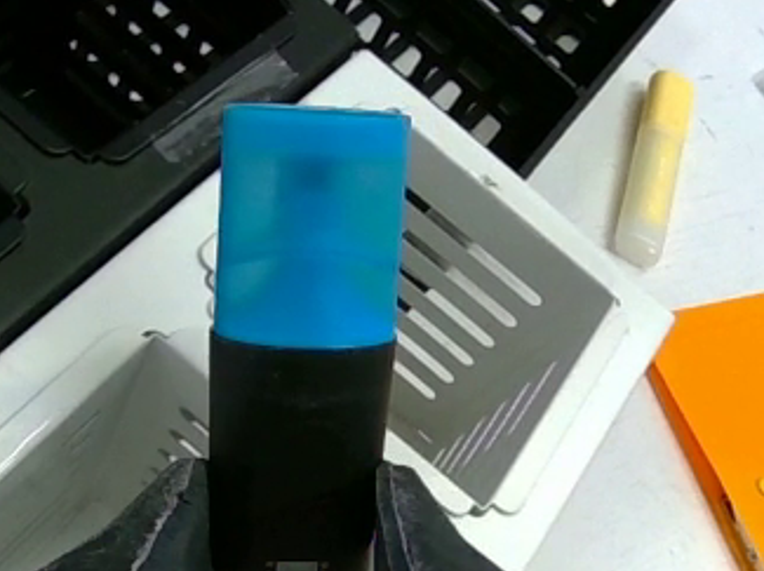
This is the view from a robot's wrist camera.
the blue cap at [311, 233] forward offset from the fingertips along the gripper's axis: 13 mm
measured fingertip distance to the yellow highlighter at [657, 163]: 354 mm
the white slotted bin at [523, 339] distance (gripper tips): 127 mm
